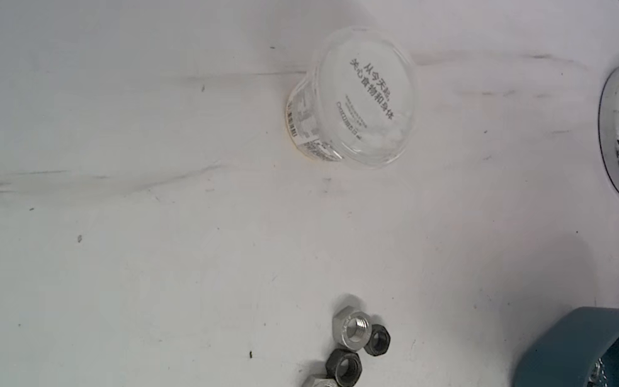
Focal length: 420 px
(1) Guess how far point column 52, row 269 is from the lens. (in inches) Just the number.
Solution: 8.1
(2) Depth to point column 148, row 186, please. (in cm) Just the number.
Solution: 22.9
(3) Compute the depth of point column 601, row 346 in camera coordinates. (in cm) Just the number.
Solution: 31.7
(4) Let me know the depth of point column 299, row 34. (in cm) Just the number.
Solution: 27.9
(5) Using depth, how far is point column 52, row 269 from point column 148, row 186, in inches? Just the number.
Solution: 2.3
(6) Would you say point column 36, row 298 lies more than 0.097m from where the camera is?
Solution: Yes.
